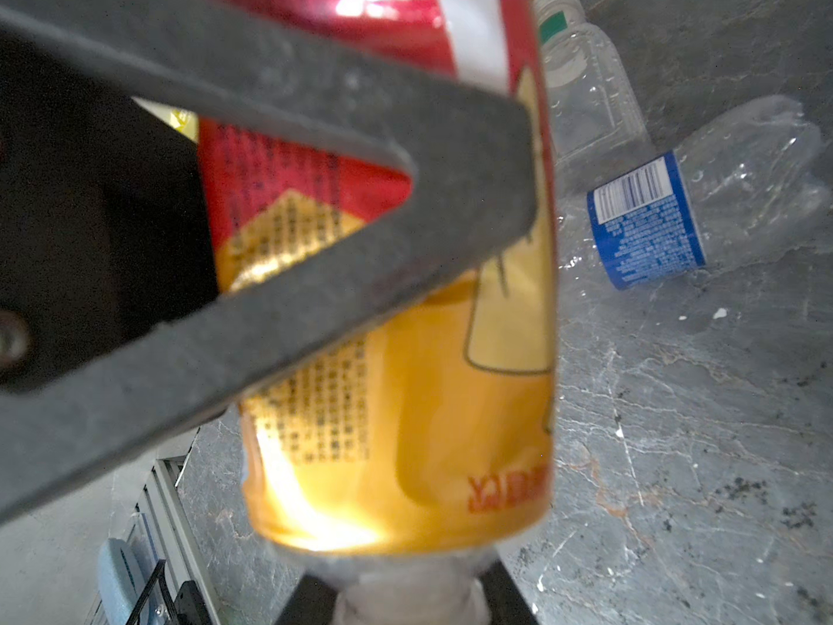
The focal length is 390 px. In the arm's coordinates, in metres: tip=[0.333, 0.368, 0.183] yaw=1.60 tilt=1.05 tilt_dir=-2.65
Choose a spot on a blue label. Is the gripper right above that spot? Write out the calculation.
Blue label: at (648, 242)
Spot straight below the gripper: (592, 548)
Error right in the image ≈ 0.066 m
Error up in the image ≈ 0.128 m
Image right, in the arm's axes = (cos(yaw), sin(yaw)) = (cos(1.60), sin(1.60)) = (-0.029, 1.000)
Image up, in the arm's axes = (-sin(yaw), cos(yaw)) = (-1.000, -0.029)
Move = error right × image right + error up × image up = 0.066 × (-0.029, 1.000) + 0.128 × (-1.000, -0.029) = (-0.130, 0.062) m
New position = tip + move = (0.333, 0.368) + (-0.130, 0.062) = (0.203, 0.430) m
Length of the move = √((-0.130)² + 0.062²) = 0.144 m
Lined up (within 0.02 m)? 0.144 ≥ 0.02, so no
